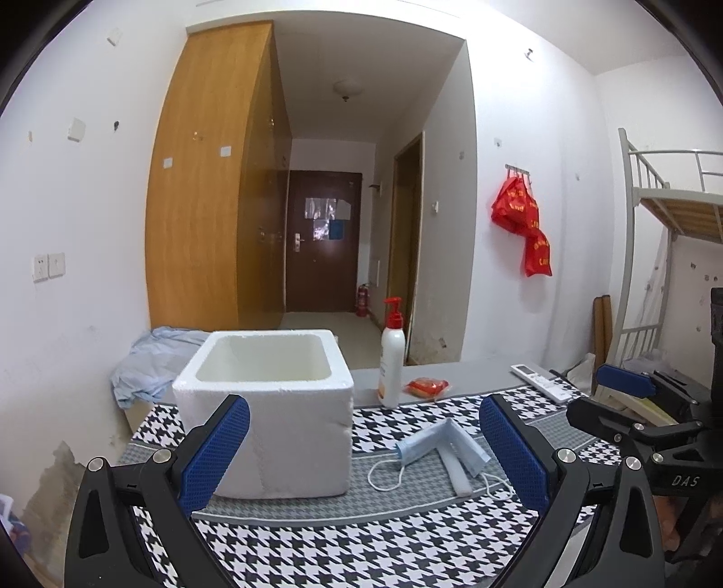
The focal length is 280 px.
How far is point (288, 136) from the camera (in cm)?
293.7
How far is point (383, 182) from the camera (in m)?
3.191
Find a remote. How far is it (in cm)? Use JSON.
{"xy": [542, 383], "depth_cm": 53.2}
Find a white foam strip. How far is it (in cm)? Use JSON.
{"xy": [457, 471], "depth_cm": 31.6}
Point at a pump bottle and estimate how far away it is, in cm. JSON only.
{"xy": [391, 362], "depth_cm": 46.9}
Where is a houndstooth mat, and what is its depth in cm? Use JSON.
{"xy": [362, 543], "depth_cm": 22.0}
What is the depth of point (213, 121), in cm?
107.8
